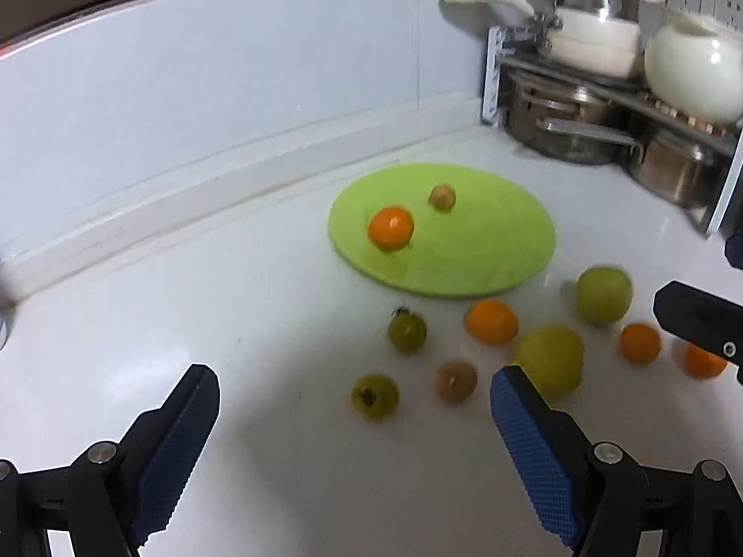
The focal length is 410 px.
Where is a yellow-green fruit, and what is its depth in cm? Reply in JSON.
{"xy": [550, 354], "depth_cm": 22.5}
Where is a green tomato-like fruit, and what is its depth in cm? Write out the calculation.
Location: (376, 396)
Opposite edges: (351, 396), (398, 396)
Apparent size = 398 − 351 = 47 px
Real size ≈ 2.9 cm
Distance from the camera = focal length × real size / apparent size = 410 × 2.9 / 47 = 25.3 cm
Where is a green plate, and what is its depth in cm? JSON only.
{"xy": [498, 237], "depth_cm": 37.6}
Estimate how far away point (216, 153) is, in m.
0.423
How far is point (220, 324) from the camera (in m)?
0.314
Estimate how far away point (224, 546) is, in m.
0.179
